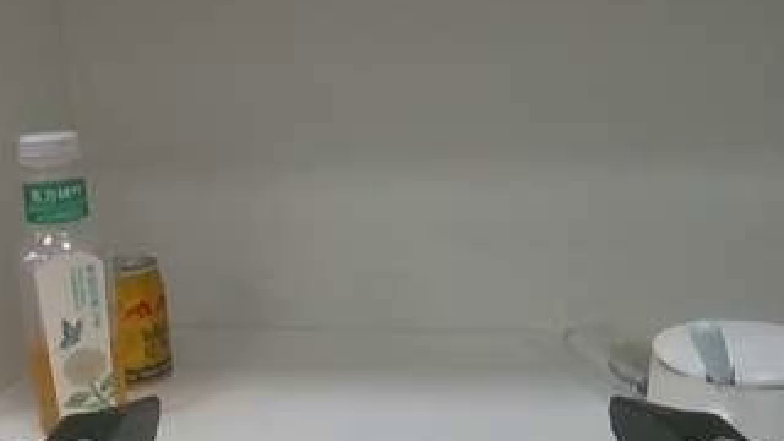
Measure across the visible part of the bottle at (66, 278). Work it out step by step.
Actual span ≈ 5.3 cm
Opposite edges: (23, 284), (105, 273)
Span in the image = √((105 − 23)² + (284 − 273)²) = 83 px
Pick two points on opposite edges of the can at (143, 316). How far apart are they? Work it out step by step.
Actual span ≈ 9.2 cm
Opposite edges: (141, 255), (145, 378)
Span in the image = √((145 − 141)² + (378 − 255)²) = 123 px
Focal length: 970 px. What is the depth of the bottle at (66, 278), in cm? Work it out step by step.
Distance from the camera = focal length × actual span / span in the image = 970 × 5.3 / 83 = 61.9 cm
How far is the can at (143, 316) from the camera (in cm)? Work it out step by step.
Distance from the camera = focal length × actual span / span in the image = 970 × 9.2 / 123 = 72.6 cm
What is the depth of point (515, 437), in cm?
60.3
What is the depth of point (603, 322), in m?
0.779
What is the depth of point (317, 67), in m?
0.796
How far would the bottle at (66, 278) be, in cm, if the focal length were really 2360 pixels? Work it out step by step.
Distance from the camera = focal length × actual span / span in the image = 2360 × 5.3 / 83 = 150.7 cm
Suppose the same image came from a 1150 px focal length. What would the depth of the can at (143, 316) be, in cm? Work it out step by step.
Distance from the camera = focal length × actual span / span in the image = 1150 × 9.2 / 123 = 86.0 cm
